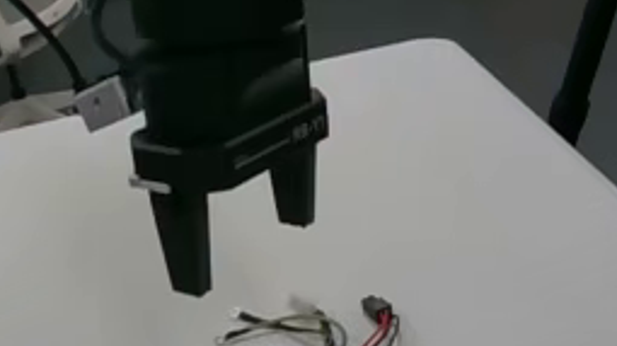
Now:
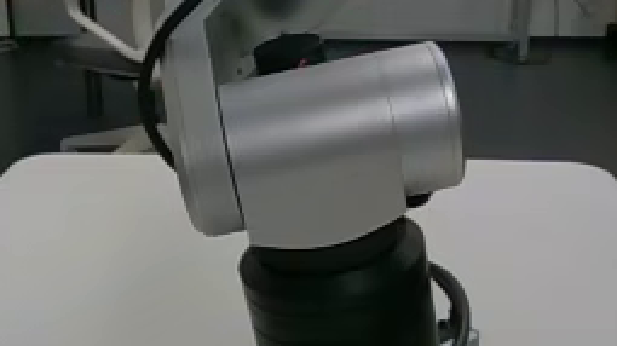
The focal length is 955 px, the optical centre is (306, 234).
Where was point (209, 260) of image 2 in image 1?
[100, 211]
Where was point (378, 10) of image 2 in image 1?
out of view
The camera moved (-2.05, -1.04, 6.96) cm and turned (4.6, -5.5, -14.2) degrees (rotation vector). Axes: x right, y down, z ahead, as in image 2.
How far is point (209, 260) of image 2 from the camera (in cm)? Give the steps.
In image 1: (100, 211)
Lens distortion: small
Without the rotation = (100, 211) rotated by (-4.6, 5.5, 14.2) degrees = (196, 249)
Shift in x = 196 - 209 = -13 px
Pixels from centre = 196 - 306 = -110 px
Depth = (focal length · move right - pixels from centre · move ahead) / shift = (955 · (-2.05) - (-110) · 6.96) / (-13) = (-1957.75 - (-765.6)) / (-13) = -1192.15 / (-13) = 91.7 cm
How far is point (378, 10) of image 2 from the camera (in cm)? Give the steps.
In image 1: out of view, so can't triangulate
Depth ≈ 525.5 cm
